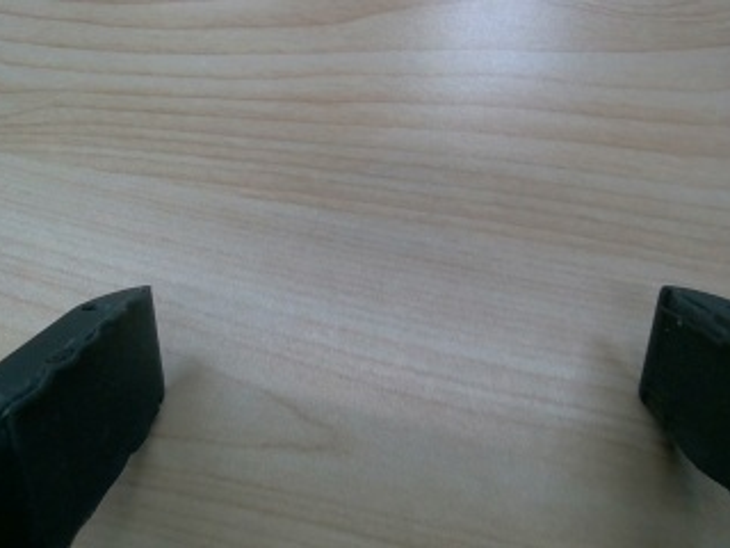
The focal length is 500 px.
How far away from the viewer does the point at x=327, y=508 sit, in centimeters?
Close to 9 centimeters.
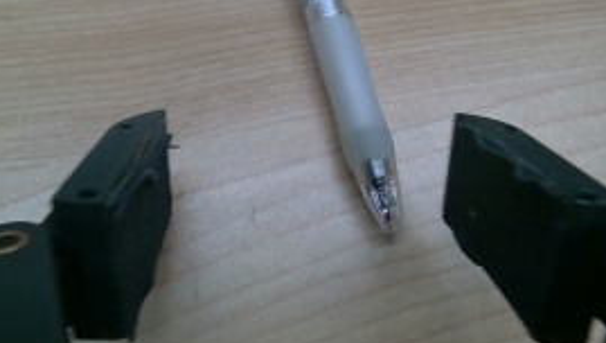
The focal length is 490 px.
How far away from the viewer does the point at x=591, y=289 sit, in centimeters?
Close to 7 centimeters.
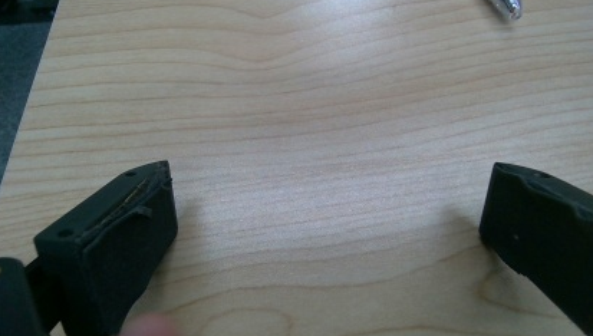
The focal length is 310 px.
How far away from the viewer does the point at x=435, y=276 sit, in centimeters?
Close to 9 centimeters.
